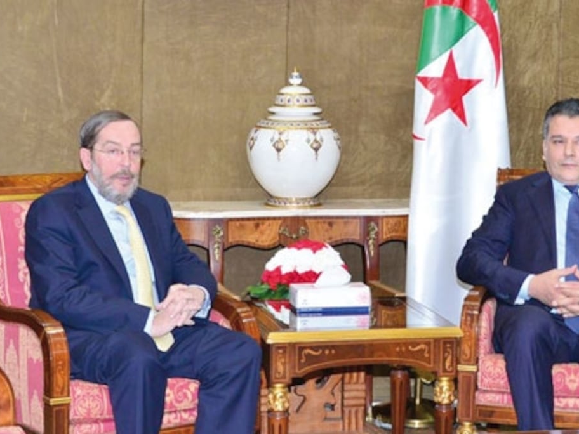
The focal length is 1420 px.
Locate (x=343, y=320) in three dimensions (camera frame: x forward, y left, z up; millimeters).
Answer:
(4622, -175, -338)

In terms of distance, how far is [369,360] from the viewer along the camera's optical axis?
4.55 meters

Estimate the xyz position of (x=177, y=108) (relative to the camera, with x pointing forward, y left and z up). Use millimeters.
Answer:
(5905, 465, 452)

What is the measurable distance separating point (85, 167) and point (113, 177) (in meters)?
0.12

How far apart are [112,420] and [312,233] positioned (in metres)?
1.61

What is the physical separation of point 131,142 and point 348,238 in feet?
4.40

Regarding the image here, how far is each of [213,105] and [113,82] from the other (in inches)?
17.1

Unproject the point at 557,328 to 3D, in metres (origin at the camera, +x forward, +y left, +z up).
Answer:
(4.72, -0.89, -0.37)

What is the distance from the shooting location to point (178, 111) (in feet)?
19.4

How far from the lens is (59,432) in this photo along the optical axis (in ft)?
13.8

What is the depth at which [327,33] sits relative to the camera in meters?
6.05

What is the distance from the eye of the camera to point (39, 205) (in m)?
4.57

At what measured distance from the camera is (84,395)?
168 inches

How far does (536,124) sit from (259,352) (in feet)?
7.59

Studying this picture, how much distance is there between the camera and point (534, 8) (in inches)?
245

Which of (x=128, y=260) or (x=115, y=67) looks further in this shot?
(x=115, y=67)

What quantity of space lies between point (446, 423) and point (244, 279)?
1.75m

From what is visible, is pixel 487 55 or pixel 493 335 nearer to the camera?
pixel 493 335

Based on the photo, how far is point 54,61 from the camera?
5.72 meters

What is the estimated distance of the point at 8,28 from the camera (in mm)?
5651

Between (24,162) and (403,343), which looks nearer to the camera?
(403,343)
